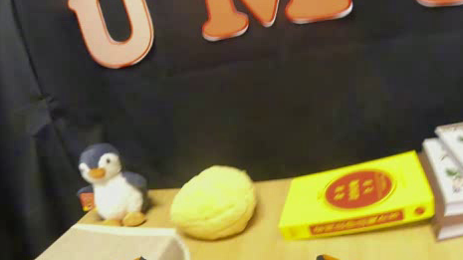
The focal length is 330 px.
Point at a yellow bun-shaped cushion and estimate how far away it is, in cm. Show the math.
Location: (214, 204)
Edge pixels: (175, 196), (254, 209)
Span in pixels = √((254 − 175)² + (209 − 196)²) = 80 px
Real span ≈ 14.6 cm
Distance = focal length × real span / span in pixels = 330 × 14.6 / 80 = 60.2 cm
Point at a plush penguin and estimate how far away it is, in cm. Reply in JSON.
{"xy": [121, 197], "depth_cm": 70.9}
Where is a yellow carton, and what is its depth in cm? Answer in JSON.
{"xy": [373, 194], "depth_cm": 50.8}
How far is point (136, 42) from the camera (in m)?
0.83
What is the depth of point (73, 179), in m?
1.12
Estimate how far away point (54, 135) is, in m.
1.07
